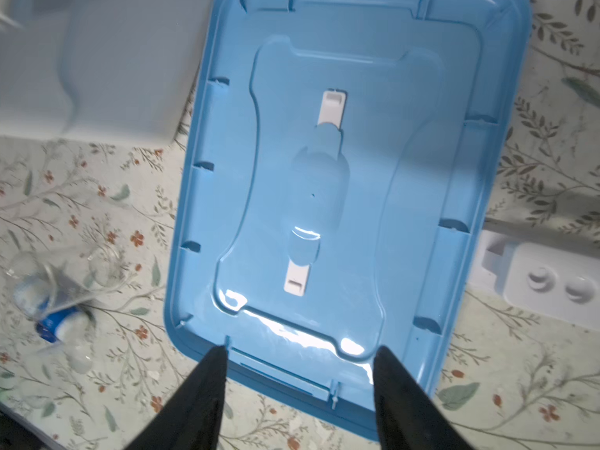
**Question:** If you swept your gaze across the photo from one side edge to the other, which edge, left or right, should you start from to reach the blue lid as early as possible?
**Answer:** right

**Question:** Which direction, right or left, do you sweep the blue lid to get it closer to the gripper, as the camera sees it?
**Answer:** left

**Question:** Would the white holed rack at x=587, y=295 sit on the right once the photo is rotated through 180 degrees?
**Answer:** no

